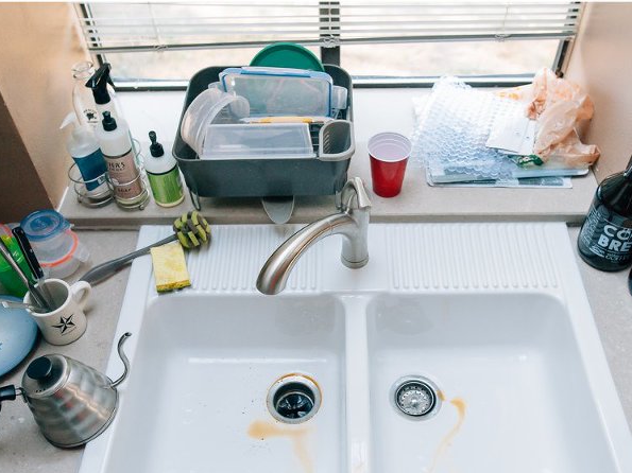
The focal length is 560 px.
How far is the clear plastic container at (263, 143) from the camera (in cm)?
102.2
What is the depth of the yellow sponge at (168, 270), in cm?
103.4
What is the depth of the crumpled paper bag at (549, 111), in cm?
118.0
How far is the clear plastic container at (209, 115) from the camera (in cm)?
102.6
